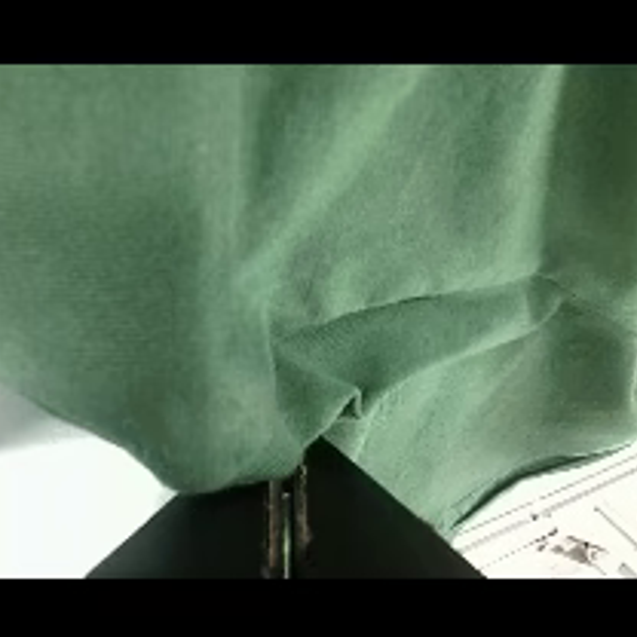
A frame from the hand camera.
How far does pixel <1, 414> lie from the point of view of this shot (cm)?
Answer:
12.9 centimeters
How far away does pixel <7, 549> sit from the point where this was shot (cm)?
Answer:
15.2 centimeters
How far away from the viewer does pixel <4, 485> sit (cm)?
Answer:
14.0 centimeters
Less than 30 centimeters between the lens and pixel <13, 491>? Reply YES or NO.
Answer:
YES
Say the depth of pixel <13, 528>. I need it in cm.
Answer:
14.9 centimeters
